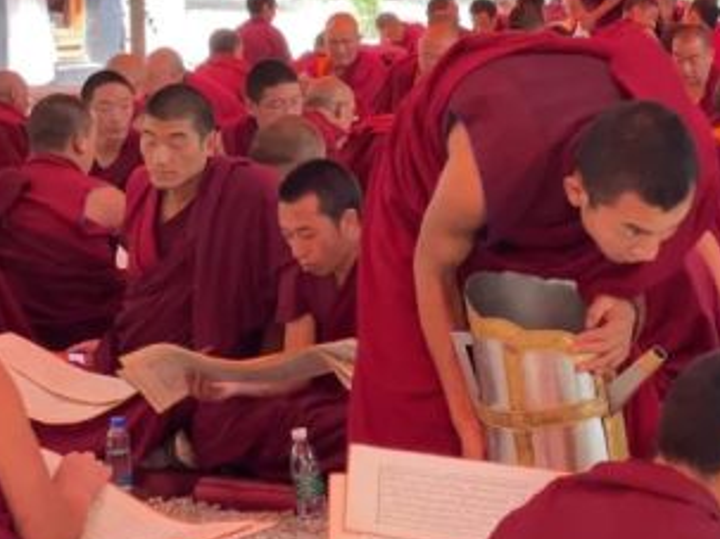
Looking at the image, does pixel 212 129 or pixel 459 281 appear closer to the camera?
pixel 459 281

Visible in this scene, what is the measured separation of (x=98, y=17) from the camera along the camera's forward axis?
15076mm

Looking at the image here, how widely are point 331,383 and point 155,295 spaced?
634 mm

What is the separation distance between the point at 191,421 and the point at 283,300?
0.41 m

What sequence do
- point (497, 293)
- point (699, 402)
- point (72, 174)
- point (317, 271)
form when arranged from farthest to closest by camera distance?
point (72, 174) > point (317, 271) > point (497, 293) > point (699, 402)

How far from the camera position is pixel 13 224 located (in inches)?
246

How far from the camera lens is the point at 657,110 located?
332cm

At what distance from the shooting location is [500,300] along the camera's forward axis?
3583 millimetres

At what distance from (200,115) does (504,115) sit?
1961mm

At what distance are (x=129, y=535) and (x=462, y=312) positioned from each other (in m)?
0.71

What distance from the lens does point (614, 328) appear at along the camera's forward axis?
3.57m

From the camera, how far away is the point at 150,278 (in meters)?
5.63

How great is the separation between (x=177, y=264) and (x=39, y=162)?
945 millimetres

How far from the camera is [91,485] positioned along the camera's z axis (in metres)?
3.73

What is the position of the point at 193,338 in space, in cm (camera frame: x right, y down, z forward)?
(-43, 18, 551)

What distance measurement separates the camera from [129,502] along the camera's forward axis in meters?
3.92

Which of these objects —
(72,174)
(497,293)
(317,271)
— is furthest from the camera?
(72,174)

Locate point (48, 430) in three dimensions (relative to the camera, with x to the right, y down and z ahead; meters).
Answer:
(-0.77, 0.40, 5.35)

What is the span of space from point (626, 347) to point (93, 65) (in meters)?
11.5

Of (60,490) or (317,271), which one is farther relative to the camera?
(317,271)

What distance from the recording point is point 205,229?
5399 millimetres

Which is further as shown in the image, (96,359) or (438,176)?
(96,359)

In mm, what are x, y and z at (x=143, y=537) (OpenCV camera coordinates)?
(-383, 476, 3809)
